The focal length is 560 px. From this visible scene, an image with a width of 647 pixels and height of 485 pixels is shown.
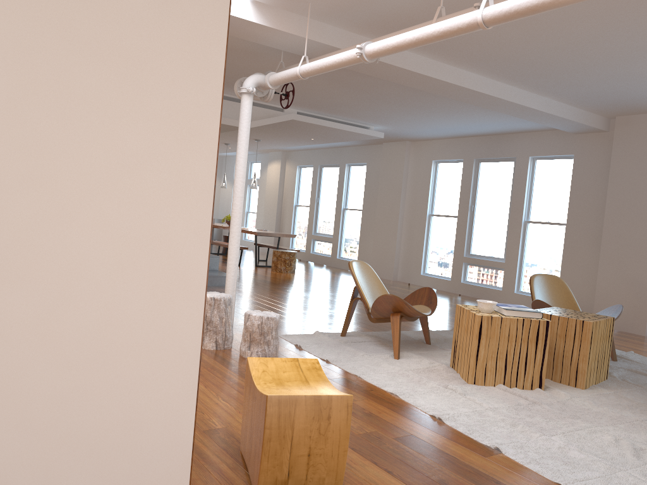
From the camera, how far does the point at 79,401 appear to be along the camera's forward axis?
1.26m

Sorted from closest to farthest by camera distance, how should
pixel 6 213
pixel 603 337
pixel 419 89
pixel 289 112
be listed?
pixel 6 213 → pixel 603 337 → pixel 419 89 → pixel 289 112

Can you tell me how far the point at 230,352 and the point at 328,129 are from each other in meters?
5.45

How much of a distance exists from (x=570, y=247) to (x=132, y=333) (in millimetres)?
7797

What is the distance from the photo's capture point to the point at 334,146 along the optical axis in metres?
12.7

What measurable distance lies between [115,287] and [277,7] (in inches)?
155

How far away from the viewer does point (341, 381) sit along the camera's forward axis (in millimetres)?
3857

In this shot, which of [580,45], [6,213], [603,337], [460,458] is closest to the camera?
[6,213]

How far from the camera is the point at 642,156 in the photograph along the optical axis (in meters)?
7.14

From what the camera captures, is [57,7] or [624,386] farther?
[624,386]

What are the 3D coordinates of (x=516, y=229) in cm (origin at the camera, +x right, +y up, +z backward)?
(302, 20, -877)

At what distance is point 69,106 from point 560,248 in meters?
8.12

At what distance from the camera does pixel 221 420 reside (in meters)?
2.95

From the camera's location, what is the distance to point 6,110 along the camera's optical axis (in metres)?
1.13

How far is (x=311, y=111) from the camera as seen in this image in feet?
28.3

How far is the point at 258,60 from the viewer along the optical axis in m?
5.97

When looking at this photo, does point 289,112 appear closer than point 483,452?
No

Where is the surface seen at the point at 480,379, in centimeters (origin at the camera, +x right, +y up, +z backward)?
(113, -99, -402)

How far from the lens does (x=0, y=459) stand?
1178 millimetres

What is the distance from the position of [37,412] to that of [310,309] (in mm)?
5477

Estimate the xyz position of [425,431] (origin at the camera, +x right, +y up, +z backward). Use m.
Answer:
(0.56, -1.03, -3.06)

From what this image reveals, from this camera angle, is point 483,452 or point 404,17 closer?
point 483,452

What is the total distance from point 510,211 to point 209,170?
26.8 feet
